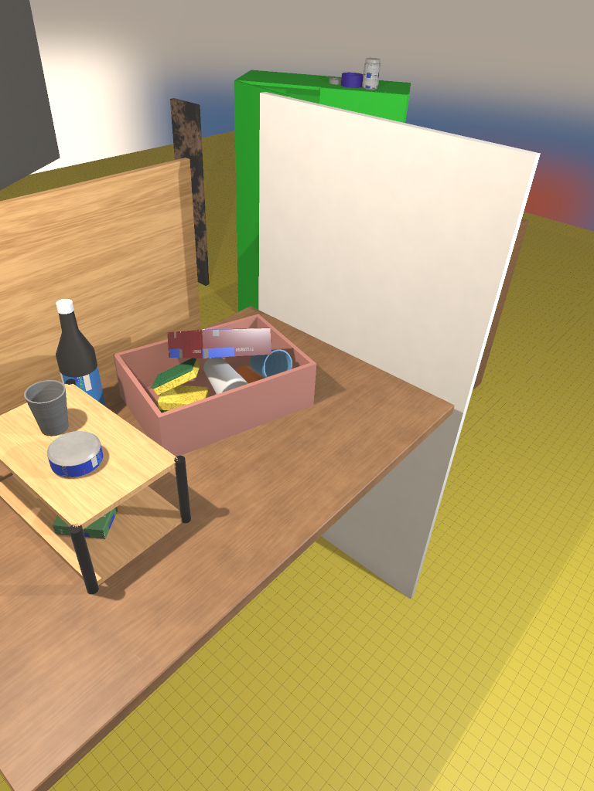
Question: How far does the cup @ (222, 375) sit from the box @ (220, 343) (cm)?
Answer: Approximately 11 cm

Question: How far does the spot at (40, 147) sit from the spot at (80, 392) (cm)?
Answer: Approximately 523 cm

Question: How far does the spot at (138, 337) sit from the spot at (57, 335) (cm)?
Answer: Approximately 28 cm

Question: How far does the can @ (75, 454) sit from the spot at (80, 553) (cm)?
Answer: Approximately 16 cm

Question: How far does the spot at (313, 347) sit from the spot at (436, 318) (cm)?
Answer: Approximately 35 cm

Question: Depth of the box @ (220, 343) from the viewer (cm)?
Answer: Approximately 121 cm

Question: Along the viewing direction, how far away is the cup @ (222, 375) (cm)?
Answer: Approximately 130 cm

